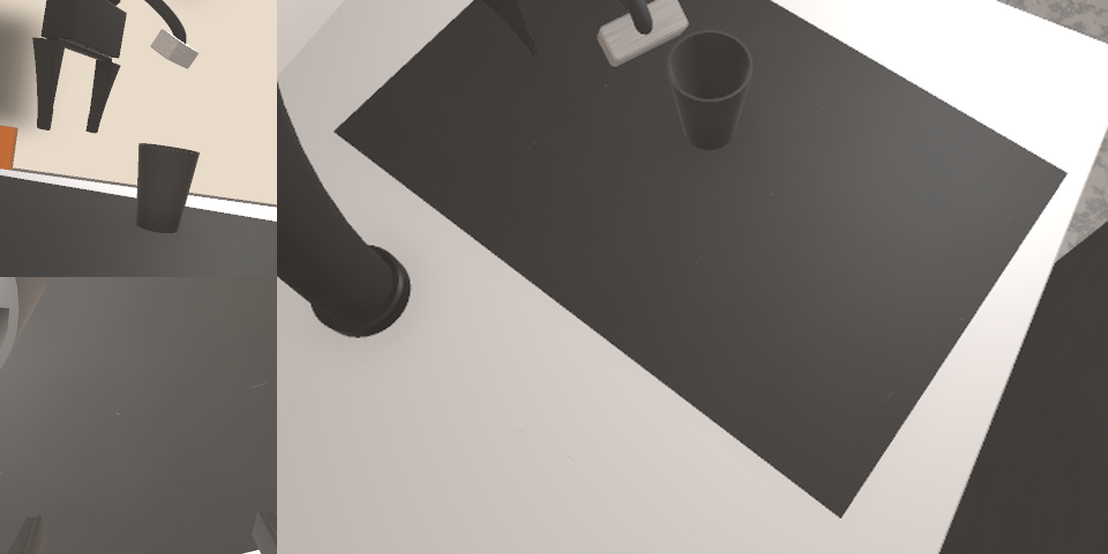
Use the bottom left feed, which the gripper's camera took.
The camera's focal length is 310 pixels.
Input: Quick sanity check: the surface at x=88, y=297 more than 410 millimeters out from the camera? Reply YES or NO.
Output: NO
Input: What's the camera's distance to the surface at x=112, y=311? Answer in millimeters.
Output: 200 millimeters
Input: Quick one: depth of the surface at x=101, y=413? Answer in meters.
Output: 0.237 meters
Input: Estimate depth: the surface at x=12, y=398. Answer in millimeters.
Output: 227 millimeters
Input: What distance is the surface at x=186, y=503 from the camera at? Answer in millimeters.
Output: 289 millimeters
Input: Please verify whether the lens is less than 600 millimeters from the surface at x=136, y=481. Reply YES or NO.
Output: YES
